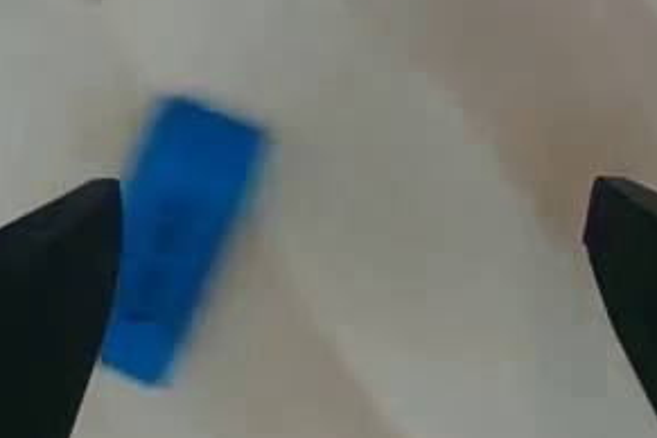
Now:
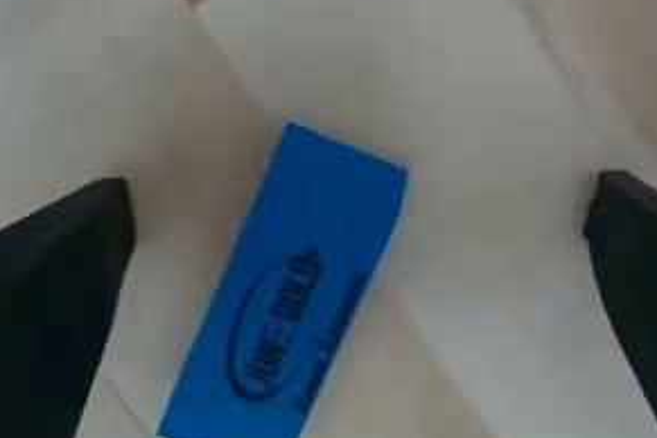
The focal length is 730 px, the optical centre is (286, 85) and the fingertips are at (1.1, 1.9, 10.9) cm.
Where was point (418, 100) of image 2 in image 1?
[271, 77]
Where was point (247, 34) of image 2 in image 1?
[136, 26]
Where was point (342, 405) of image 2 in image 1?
[216, 326]
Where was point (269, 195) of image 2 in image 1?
[158, 148]
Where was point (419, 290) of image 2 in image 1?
[281, 234]
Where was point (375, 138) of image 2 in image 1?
[239, 108]
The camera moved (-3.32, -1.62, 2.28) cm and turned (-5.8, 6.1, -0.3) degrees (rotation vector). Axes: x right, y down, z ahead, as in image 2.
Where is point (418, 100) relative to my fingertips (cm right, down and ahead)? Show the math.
Match in image 1: (271, 77)
Lens distortion: small
Without the rotation = (271, 77) rotated by (5.8, -6.1, 0.3) degrees = (193, 2)
Parallax in x = 193 - 418 = -225 px
Pixels from centre = 193 - 286 = -93 px
Depth = (focal length * move right - pixels from centre * move ahead) / parallax = (730 * (-3.32) - (-93) * 2.28) / (-225) = (-2423.6 - (-212.04)) / (-225) = -2211.56 / (-225) = 9.8 cm
Right of the camera = (x - centre x) * depth / focal length = (418 - 286) * 9.8 / 730 = 1.8 cm
Down from the camera = (y - centre y) * depth / focal length = (100 - 85) * 9.8 / 730 = 0.2 cm
Offset = (right, down, depth) - fingertips = (1.8, 0.2, 9.8) - (1.1, 1.9, 10.9) = (0.7, -1.7, -1.1) cm
Is that point where the fingertips would close? no
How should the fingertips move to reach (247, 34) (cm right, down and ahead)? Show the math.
Match in image 1: (136, 26)
Lens distortion: small
Without the rotation = (136, 26) rotated by (5.8, -6.1, 0.3) degrees = (51, -53)
Parallax in x = 51 - 247 = -196 px
Pixels from centre = 51 - 286 = -235 px
Depth = (focal length * move right - pixels from centre * move ahead) / parallax = (730 * (-3.32) - (-235) * 2.28) / (-196) = (-2423.6 - (-535.8)) / (-196) = -1887.8 / (-196) = 9.6 cm
Right of the camera = (x - centre x) * depth / focal length = (247 - 286) * 9.6 / 730 = -0.5 cm
Down from the camera = (y - centre y) * depth / focal length = (34 - 85) * 9.6 / 730 = -0.7 cm
Offset = (right, down, depth) - fingertips = (-0.5, -0.7, 9.6) - (1.1, 1.9, 10.9) = (-1.6, -2.6, -1.3) cm
Is that point where the fingertips would close? no
